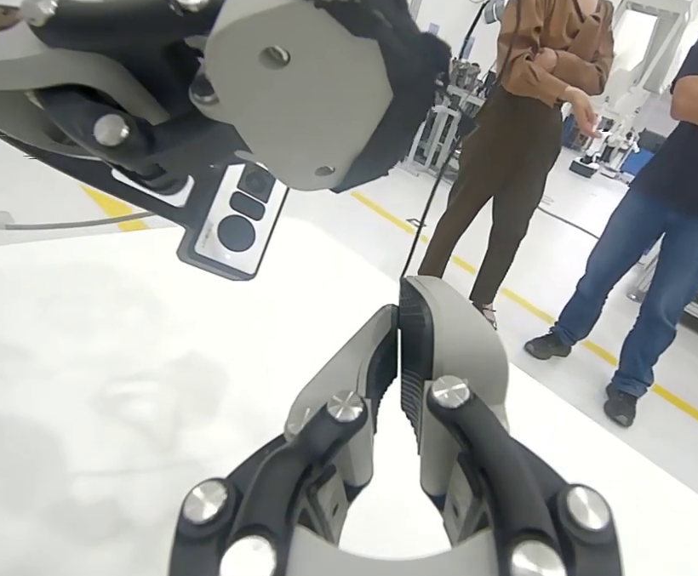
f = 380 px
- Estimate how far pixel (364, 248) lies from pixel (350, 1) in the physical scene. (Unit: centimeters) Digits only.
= 206.3
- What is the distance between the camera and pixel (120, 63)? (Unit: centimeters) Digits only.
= 9.3
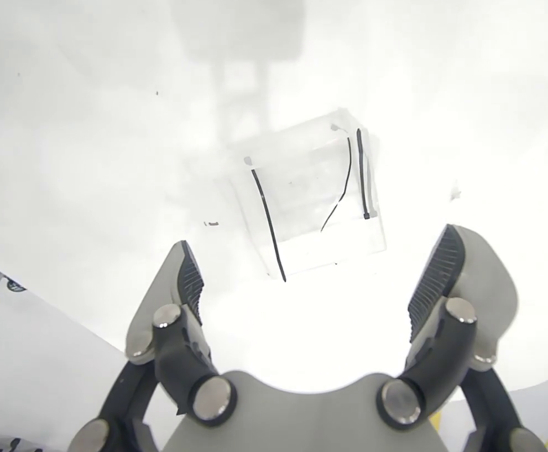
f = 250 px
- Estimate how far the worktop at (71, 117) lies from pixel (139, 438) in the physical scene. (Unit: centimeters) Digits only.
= 18.9
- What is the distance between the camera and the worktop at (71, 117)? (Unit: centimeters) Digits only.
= 17.8
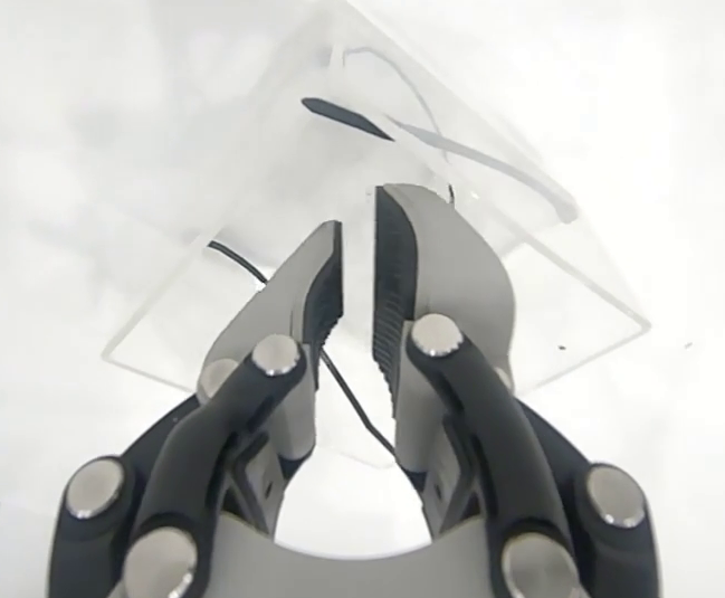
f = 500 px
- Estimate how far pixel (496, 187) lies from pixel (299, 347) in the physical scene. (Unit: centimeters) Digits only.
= 8.1
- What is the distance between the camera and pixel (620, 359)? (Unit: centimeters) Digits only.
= 19.7
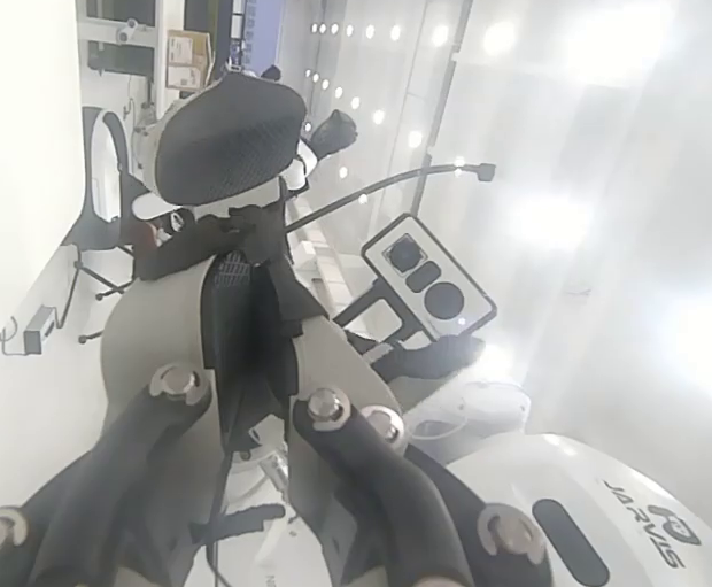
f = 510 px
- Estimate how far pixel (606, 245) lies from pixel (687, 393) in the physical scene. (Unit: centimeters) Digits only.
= 131.9
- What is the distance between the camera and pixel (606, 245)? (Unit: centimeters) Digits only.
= 496.2
